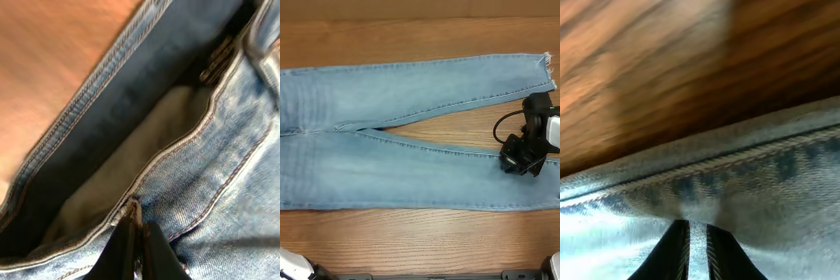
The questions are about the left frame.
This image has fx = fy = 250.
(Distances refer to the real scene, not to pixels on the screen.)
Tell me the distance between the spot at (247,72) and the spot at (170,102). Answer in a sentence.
The distance of the spot at (247,72) from the spot at (170,102) is about 4.7 centimetres.
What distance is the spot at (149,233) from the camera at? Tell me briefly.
The depth of the spot at (149,233) is 7.8 centimetres.
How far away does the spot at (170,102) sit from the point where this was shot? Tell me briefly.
The spot at (170,102) sits 15.3 centimetres from the camera.
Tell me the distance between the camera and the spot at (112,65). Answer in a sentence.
From the lens, the spot at (112,65) is about 14.1 centimetres away.
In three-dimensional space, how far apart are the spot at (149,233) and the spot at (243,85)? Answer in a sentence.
The spot at (149,233) and the spot at (243,85) sit about 10.8 centimetres from each other.
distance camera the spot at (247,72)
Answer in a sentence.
In this image, the depth of the spot at (247,72) is roughly 14.4 centimetres.
